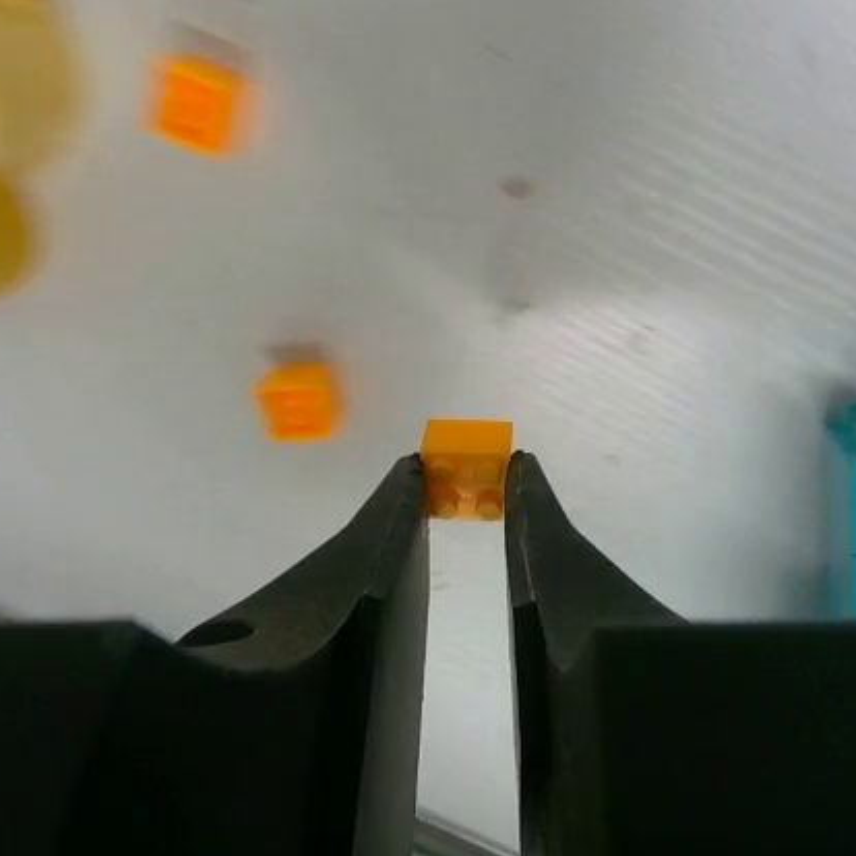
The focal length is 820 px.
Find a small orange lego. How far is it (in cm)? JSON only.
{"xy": [466, 453], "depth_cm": 14.1}
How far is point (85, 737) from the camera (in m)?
0.032
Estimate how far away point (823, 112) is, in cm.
15.8
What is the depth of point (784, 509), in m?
0.200
